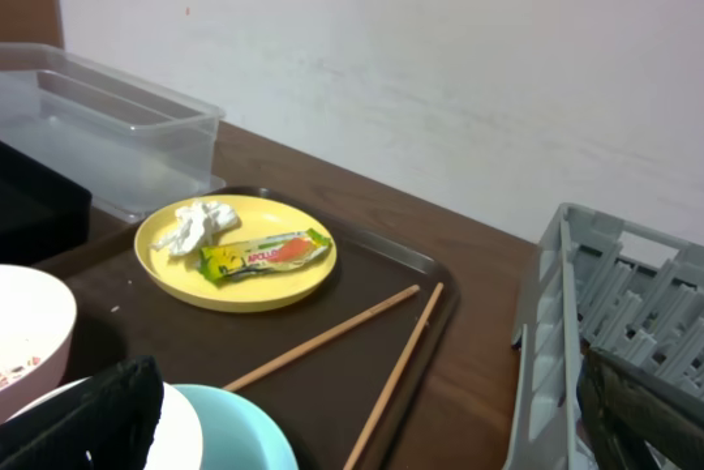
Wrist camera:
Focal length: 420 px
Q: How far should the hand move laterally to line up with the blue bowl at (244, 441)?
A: 6.0cm left
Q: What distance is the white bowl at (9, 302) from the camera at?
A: 26.9cm
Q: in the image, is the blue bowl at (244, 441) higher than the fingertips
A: no
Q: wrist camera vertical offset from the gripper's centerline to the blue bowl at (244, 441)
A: 11.6cm down
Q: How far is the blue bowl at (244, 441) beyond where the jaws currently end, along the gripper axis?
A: 8.0cm
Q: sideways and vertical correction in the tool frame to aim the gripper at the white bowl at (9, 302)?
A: 22.6cm left, 8.1cm down
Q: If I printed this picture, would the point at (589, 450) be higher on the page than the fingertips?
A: no
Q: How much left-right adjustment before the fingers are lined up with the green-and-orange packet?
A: 8.6cm left
